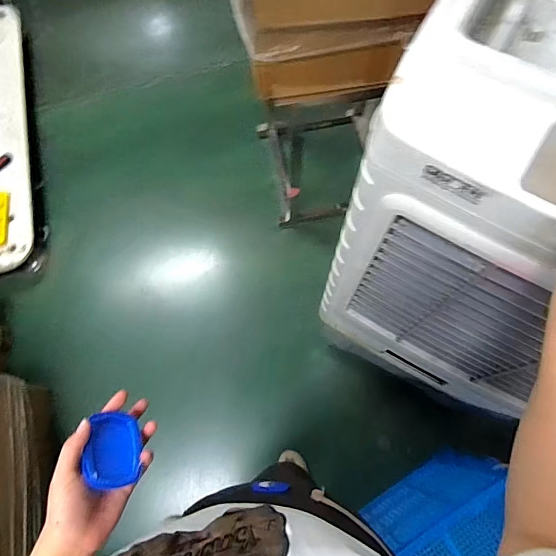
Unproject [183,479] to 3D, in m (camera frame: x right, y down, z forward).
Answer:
(-0.326, 0.692, 1.332)

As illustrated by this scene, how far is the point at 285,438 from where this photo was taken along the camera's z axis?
1.39 m

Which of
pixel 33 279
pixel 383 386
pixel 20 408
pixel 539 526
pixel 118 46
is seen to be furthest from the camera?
pixel 118 46

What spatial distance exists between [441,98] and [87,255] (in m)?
1.56

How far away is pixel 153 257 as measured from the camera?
66.89 inches

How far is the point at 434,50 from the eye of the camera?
1.354 feet

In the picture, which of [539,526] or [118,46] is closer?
[539,526]

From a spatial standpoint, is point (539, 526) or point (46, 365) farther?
point (46, 365)

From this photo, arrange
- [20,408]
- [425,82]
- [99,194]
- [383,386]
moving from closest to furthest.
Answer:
[425,82], [20,408], [383,386], [99,194]

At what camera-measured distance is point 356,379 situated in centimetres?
141.5

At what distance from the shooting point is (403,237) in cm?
57.1

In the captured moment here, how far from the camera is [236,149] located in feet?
5.74

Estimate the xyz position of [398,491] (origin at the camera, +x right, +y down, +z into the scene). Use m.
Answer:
(0.370, 0.656, 1.196)

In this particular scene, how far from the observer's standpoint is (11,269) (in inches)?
57.63

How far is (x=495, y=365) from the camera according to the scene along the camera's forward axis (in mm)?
737

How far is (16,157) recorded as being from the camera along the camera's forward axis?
1572mm

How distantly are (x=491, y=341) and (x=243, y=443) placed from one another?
100.7cm

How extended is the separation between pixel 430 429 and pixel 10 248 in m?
1.62

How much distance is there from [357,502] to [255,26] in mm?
1366

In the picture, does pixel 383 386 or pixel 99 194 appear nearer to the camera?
pixel 383 386

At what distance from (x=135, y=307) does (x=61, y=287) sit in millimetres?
300

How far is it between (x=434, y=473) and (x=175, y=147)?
1626 millimetres

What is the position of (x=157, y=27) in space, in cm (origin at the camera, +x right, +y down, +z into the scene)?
(-68.8, -142.9, 227.3)
